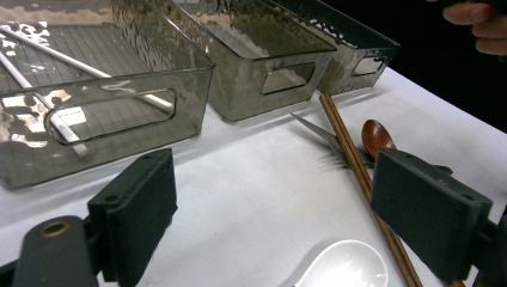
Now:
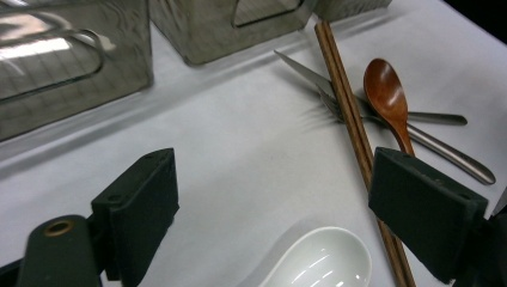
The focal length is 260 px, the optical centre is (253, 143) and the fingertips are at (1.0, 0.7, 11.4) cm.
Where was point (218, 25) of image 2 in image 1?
[251, 93]
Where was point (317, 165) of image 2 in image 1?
[331, 198]
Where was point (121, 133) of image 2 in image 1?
[177, 167]
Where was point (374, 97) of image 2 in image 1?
[372, 148]
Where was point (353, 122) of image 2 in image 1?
[357, 165]
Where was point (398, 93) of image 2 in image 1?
[390, 145]
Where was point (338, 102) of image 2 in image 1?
[344, 151]
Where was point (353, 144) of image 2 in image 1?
[359, 182]
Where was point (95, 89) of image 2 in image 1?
[162, 132]
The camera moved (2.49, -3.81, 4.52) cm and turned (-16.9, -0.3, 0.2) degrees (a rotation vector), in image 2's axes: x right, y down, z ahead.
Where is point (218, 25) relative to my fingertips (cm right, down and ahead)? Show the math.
Same point in image 1: (251, 93)
Lens distortion: small
Corrected for the turn = (251, 93) rotated by (16.9, 0.3, -0.2) degrees = (252, 6)
Shift in x = 252 - 218 = 34 px
Pixels from centre = 252 - 253 = -1 px
Depth = (focal length × move right - pixels from centre × move ahead) / shift = (260 × 2.49 - (-1) × 4.52) / 34 = (647.4 - (-4.52)) / 34 = 651.92 / 34 = 19.2 cm
Right of the camera = (x - centre x) × depth / focal length = (218 - 253) × 19.2 / 260 = -2.6 cm
Down from the camera = (y - centre y) × depth / focal length = (25 - 143) × 19.2 / 260 = -8.7 cm
From the fingertips = (right, down, depth) - fingertips = (-2.6, -8.7, 19.2) - (1.0, 0.7, 11.4) = (-3.6, -9.4, 7.8) cm
Between the fingers? no
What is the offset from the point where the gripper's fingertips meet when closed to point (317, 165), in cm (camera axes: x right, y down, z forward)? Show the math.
Same point in image 1: (331, 198)
Lens distortion: small
Corrected for the turn = (331, 198) rotated by (16.9, 0.3, -0.2) degrees = (331, 120)
Shift in y = 120 - 165 = -45 px
Pixels from centre = 120 - 143 = -23 px
Depth = (focal length × move down - pixels from centre × move ahead) / shift = (260 × (-3.81) - (-23) × 4.52) / (-45) = (-990.6 - (-103.96)) / (-45) = -886.64 / (-45) = 19.7 cm
Right of the camera = (x - centre x) × depth / focal length = (317 - 253) × 19.7 / 260 = 4.8 cm
Down from the camera = (y - centre y) × depth / focal length = (165 - 143) × 19.7 / 260 = 1.7 cm
From the fingertips = (right, down, depth) - fingertips = (4.8, 1.7, 19.7) - (1.0, 0.7, 11.4) = (3.8, 1.0, 8.3) cm
Between the fingers? no
